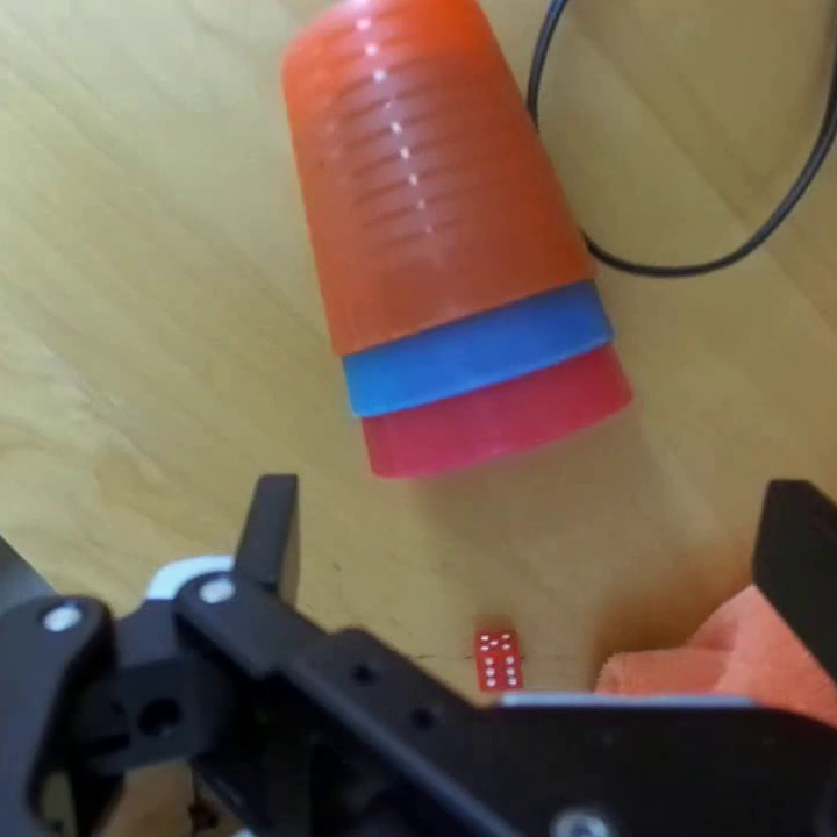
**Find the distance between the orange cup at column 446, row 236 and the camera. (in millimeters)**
The depth is 205 millimeters.

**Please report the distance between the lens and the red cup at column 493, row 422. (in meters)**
Roughly 0.205 meters.

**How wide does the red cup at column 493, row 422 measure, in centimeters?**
That'd be about 1.7 centimeters.

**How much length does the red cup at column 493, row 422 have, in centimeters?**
It's about 7.0 centimeters long.

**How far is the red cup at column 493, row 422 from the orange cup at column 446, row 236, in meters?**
I'd say 0.046 meters.

